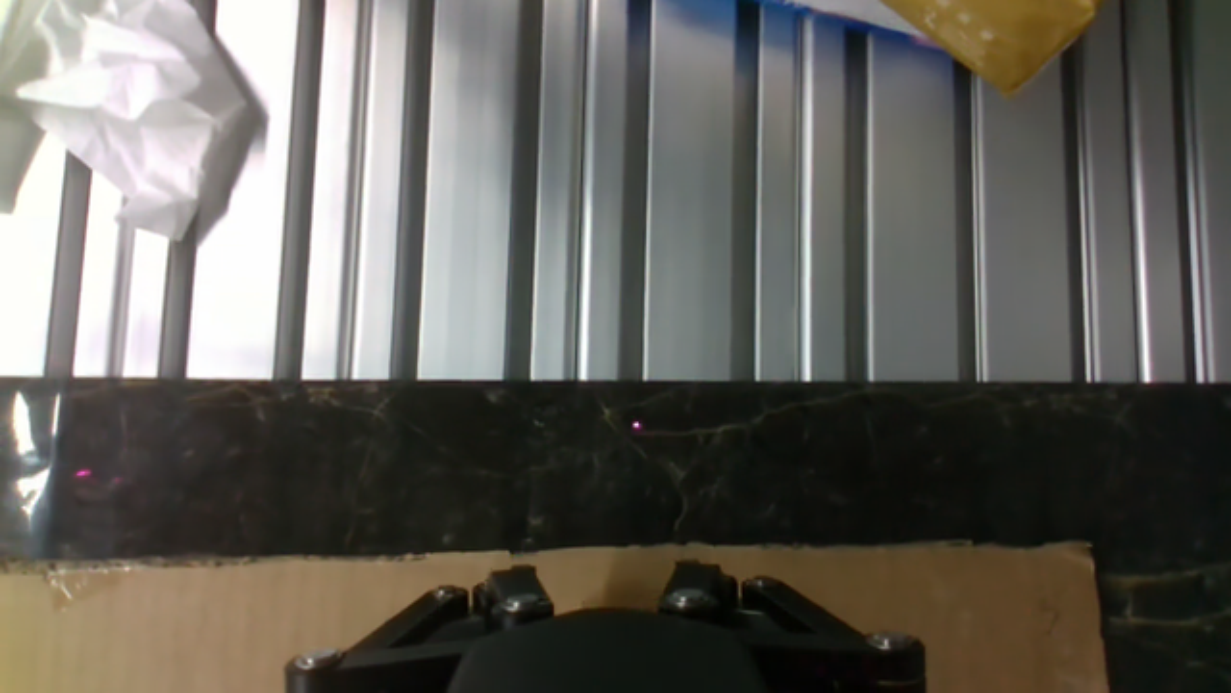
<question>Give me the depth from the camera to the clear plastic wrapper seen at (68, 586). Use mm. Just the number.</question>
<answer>288</answer>
